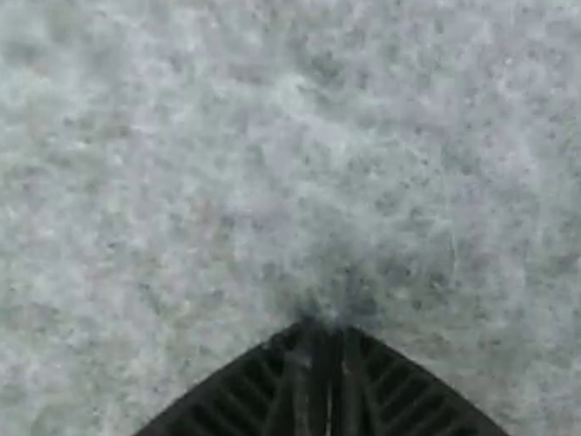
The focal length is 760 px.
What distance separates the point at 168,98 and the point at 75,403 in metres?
0.050

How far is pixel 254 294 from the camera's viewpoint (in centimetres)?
11.6

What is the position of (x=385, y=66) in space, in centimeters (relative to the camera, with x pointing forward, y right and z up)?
(10.6, 1.3, 2.1)

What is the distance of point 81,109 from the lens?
11.0 centimetres

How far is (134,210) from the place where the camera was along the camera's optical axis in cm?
11.4

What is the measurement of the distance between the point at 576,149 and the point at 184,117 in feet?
0.186

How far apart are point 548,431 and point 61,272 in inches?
3.17

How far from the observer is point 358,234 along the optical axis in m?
0.113

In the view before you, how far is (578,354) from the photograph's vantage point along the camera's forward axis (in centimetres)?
11.7

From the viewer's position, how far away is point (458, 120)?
0.107 m

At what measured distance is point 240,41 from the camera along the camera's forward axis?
0.349ft

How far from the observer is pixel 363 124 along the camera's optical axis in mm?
108

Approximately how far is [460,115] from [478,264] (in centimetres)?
2.3

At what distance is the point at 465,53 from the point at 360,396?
51 millimetres

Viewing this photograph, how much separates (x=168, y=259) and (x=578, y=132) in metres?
0.063

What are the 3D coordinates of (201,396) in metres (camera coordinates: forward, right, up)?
(0.103, -0.012, -0.024)

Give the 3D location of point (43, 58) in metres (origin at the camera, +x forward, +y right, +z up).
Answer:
(0.109, -0.033, 0.022)

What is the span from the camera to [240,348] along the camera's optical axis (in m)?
0.119
